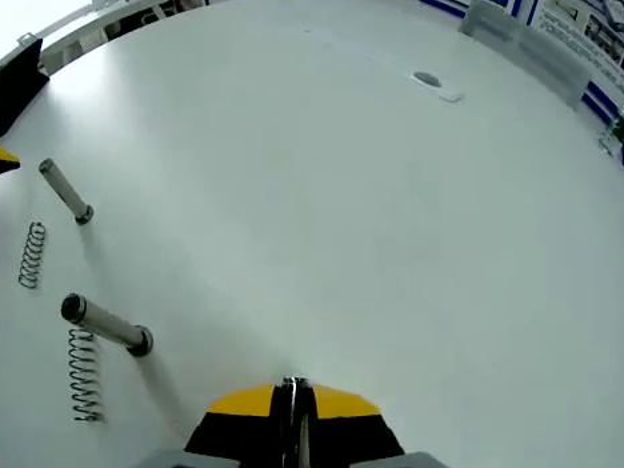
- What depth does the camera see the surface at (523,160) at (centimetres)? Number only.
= 24.4
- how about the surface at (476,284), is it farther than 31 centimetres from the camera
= Nope.
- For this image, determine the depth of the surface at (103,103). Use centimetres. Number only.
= 25.1
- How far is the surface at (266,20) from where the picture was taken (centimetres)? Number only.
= 42.5
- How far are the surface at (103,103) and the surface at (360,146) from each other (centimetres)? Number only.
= 31.2
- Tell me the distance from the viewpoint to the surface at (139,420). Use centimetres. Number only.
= 9.8
